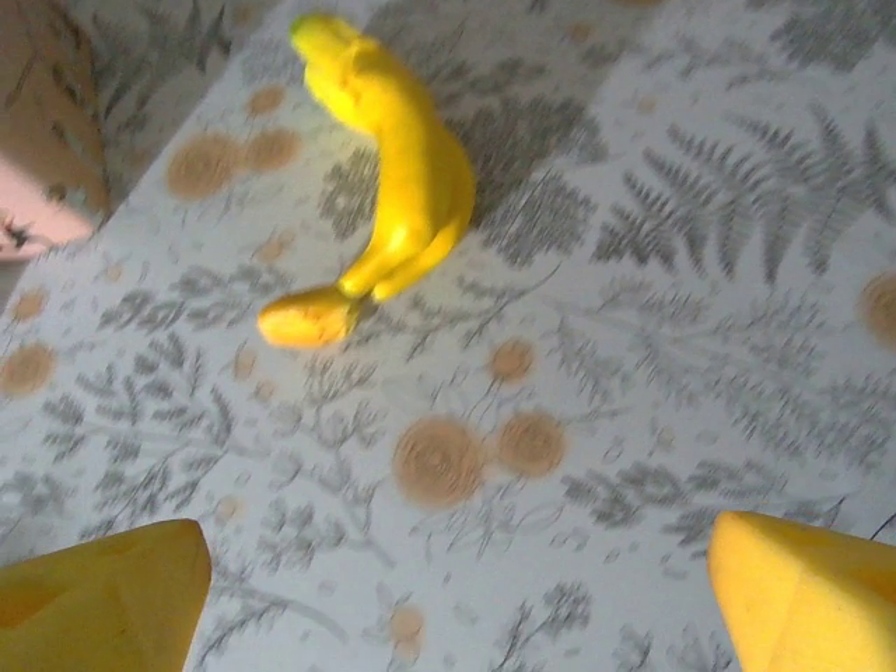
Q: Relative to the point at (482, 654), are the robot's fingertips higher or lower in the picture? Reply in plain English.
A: In the picture, the robot's fingertips appear higher than the point at (482, 654).
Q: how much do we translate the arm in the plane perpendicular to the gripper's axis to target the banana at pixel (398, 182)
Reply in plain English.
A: In the plane at right angles to the fingers, the tool must move to align with the banana at pixel (398, 182) by 2.2 centimeters to the left and 3.4 centimeters up.
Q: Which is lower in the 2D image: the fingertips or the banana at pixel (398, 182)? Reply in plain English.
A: The fingertips are lower in the 2D image.
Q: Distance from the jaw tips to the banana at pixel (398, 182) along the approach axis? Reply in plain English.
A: Along the tool axis, the banana at pixel (398, 182) sits beyond the tool tip by 15.8 centimeters.
